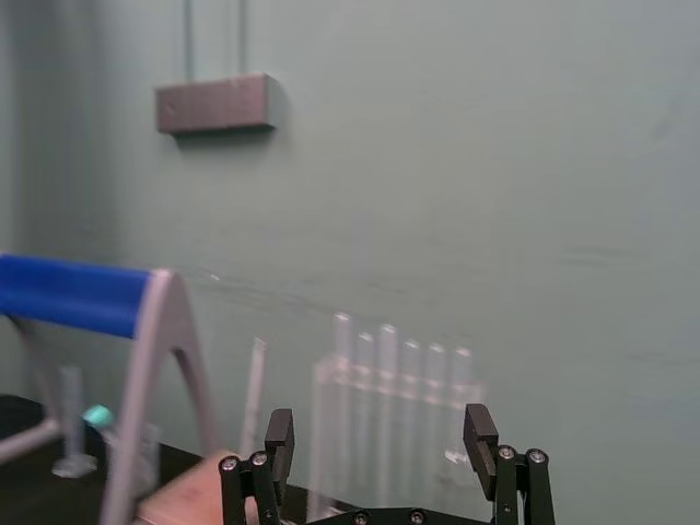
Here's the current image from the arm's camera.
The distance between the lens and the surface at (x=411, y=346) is 40 centimetres.
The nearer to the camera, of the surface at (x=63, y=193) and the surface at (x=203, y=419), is the surface at (x=203, y=419).
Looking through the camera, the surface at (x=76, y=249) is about 106 centimetres away.
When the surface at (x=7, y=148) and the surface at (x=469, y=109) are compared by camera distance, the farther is the surface at (x=7, y=148).
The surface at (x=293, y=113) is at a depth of 77 centimetres.
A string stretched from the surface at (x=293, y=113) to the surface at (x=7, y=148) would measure 88 centimetres.
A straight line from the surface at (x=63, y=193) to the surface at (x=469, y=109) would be 98 centimetres long.
